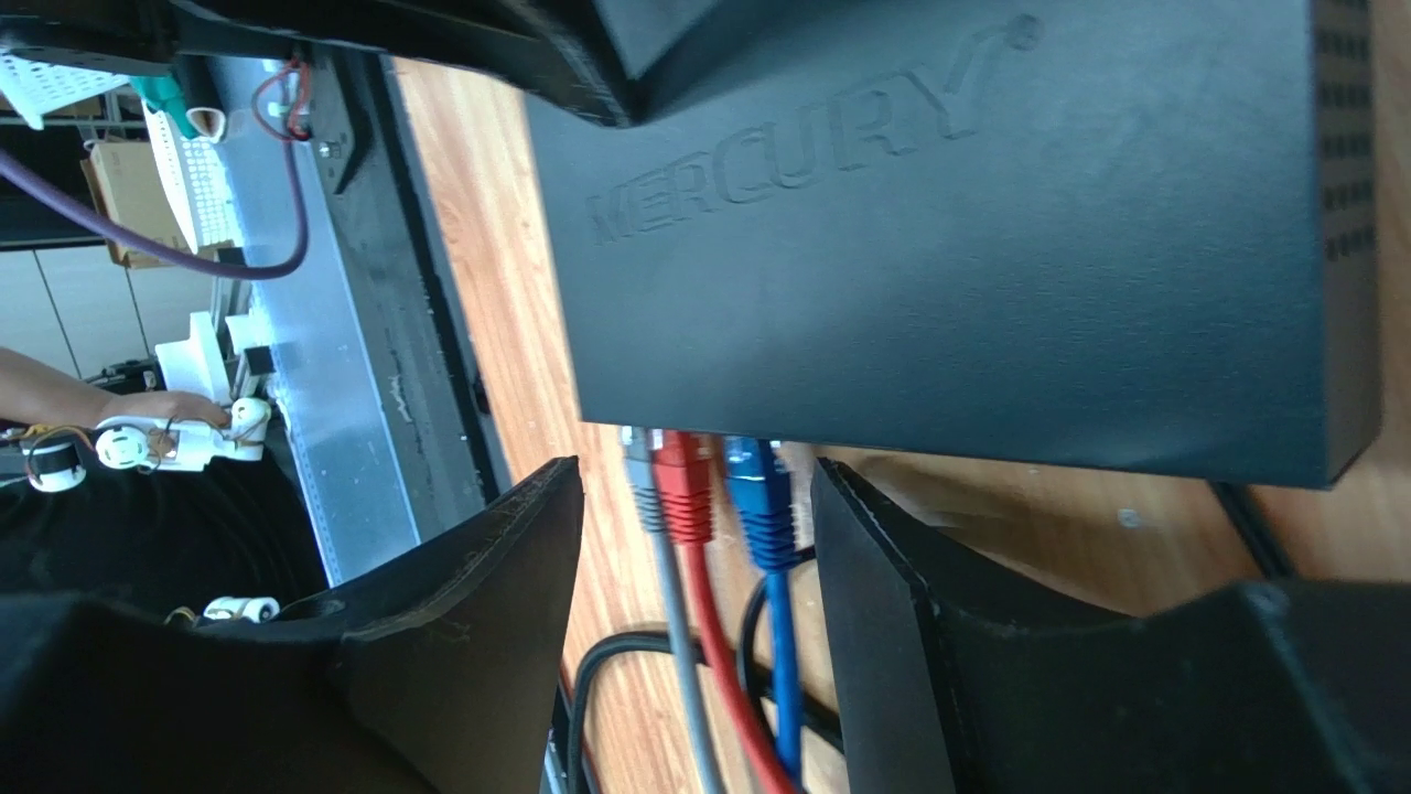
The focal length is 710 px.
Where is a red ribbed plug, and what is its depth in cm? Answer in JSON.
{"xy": [684, 453], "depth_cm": 17.7}
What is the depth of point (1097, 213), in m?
0.081
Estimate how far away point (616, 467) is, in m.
0.238
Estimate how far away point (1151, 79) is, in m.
0.074
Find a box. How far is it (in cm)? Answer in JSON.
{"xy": [119, 167], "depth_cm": 334.1}
